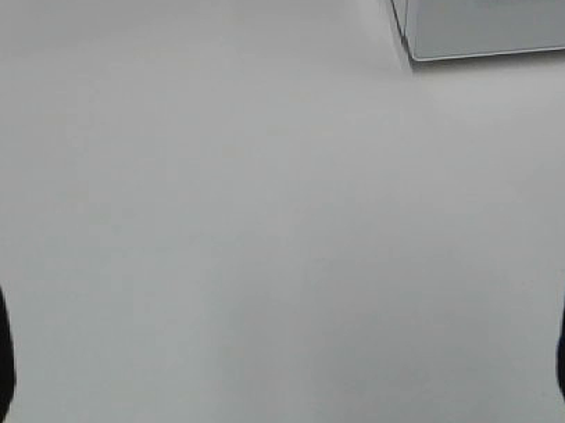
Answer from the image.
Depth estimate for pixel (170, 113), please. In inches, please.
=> 19.4 inches
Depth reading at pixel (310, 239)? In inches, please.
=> 16.3 inches
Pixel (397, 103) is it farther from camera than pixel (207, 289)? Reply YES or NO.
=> YES
